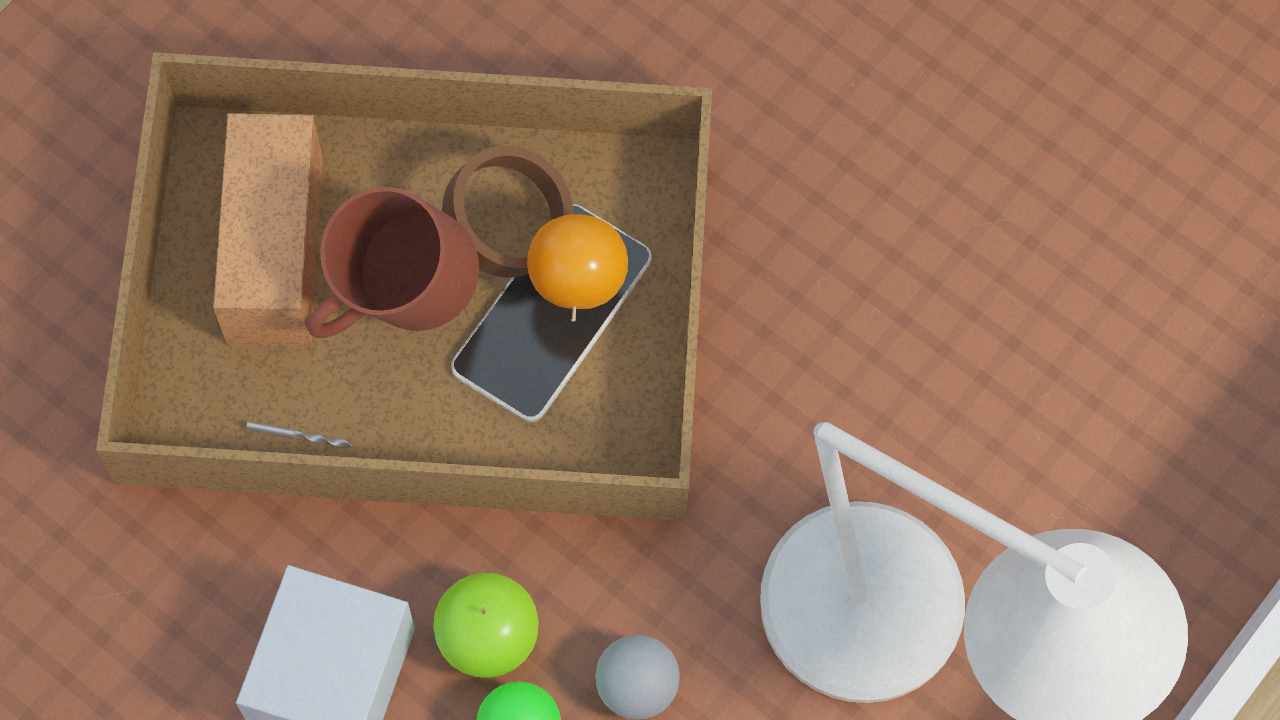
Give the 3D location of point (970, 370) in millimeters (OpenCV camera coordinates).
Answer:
(237, 8, 1854)

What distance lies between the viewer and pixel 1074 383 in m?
1.852

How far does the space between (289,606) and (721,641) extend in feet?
0.978

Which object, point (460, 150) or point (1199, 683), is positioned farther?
point (460, 150)

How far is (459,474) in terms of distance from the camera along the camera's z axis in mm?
1742

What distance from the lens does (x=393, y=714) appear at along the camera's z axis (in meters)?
1.760

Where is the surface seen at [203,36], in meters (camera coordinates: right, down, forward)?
(-0.327, -0.242, 1.936)

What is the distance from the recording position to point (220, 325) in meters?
1.812

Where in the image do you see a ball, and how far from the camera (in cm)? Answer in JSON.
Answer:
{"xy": [637, 677], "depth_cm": 171.4}

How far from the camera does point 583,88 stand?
6.047 feet

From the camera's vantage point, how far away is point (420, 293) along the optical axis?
5.941 feet

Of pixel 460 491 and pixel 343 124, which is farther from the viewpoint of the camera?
pixel 343 124

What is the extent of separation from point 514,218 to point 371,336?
0.449ft

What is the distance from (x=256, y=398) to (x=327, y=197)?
16.2 cm

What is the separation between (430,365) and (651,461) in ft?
0.567

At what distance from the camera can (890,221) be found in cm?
189.3

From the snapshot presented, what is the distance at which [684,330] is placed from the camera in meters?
1.857
